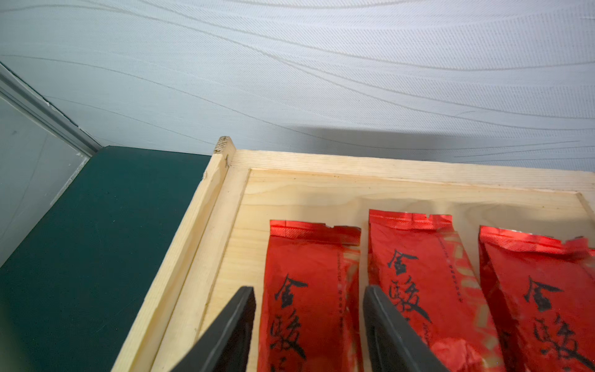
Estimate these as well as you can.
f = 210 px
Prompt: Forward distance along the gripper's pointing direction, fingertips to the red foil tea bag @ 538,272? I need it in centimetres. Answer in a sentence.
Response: Only counting the approach direction, the red foil tea bag @ 538,272 is forward of the fingertip plane by 1.5 centimetres.

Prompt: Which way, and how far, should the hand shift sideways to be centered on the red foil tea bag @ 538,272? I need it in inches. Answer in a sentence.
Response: The left/right displacement of the red foil tea bag @ 538,272 relative to the tool tip is 4.7 inches to the right.

